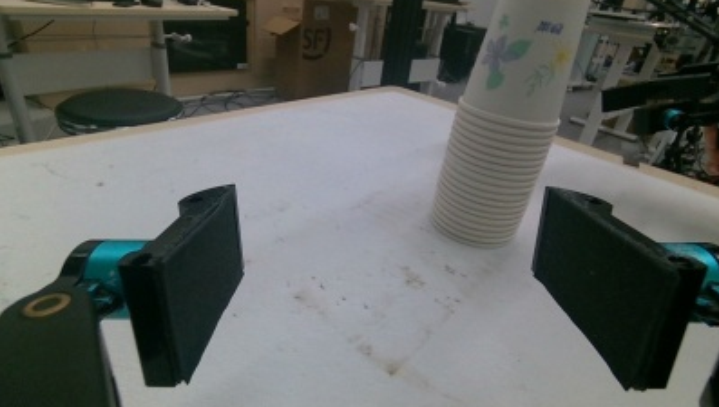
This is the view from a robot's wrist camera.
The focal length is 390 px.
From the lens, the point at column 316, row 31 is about 2468 millimetres away.
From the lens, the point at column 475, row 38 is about 3518 millimetres away.
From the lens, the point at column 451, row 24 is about 3457 millimetres away.
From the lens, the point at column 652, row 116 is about 328 millimetres away.
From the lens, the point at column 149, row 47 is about 1778 millimetres away.
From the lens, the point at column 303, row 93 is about 2618 millimetres away.
